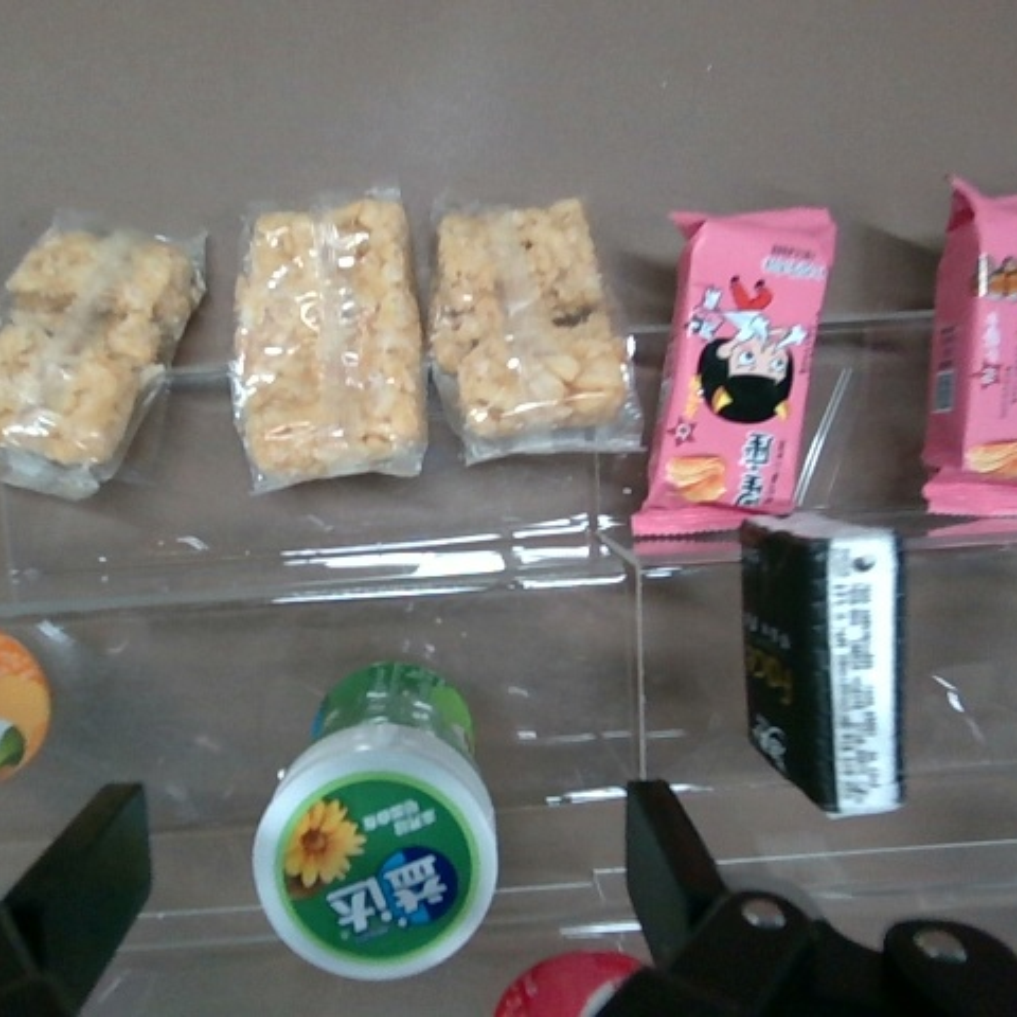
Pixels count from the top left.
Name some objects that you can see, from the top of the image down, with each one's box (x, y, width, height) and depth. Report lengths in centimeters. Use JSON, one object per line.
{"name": "pink snack package", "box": [631, 208, 204, 330], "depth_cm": 28.3}
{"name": "black small box", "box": [739, 513, 166, 303], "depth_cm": 21.0}
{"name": "white plastic object", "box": [252, 722, 246, 259], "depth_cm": 18.3}

